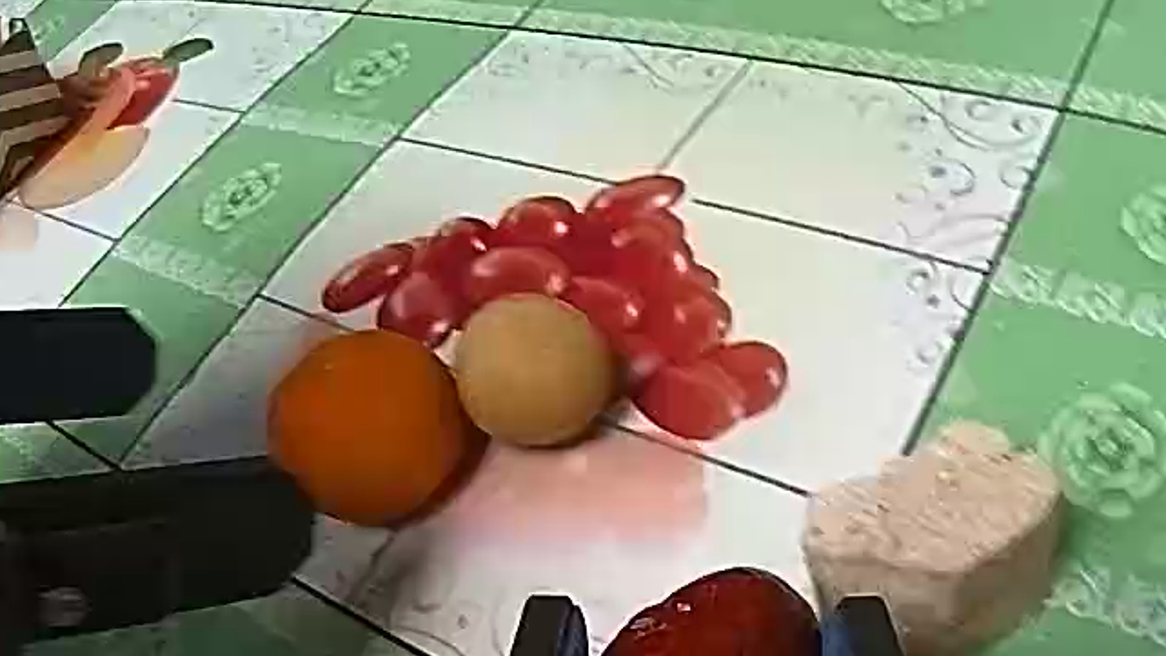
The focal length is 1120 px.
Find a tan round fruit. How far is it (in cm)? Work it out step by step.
Location: (527, 366)
Edge pixels: (454, 369), (616, 369)
Size in pixels = 616 - 454 = 162 px
True size ≈ 2.4 cm
Distance from the camera = focal length × true size / size in pixels = 1120 × 2.4 / 162 = 16.6 cm
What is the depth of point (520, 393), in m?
0.163
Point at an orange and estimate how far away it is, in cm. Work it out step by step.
Location: (365, 417)
Edge pixels: (302, 356), (438, 492)
Size in pixels = √((438 - 302)² + (492 - 356)²) = 192 px
True size ≈ 3.0 cm
Distance from the camera = focal length × true size / size in pixels = 1120 × 3.0 / 192 = 17.5 cm
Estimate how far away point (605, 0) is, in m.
0.266
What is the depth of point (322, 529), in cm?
17.6
